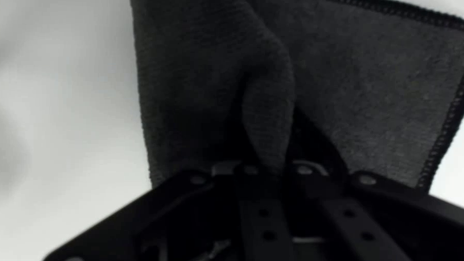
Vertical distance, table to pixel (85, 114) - 0.00 m
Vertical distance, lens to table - 0.17 m
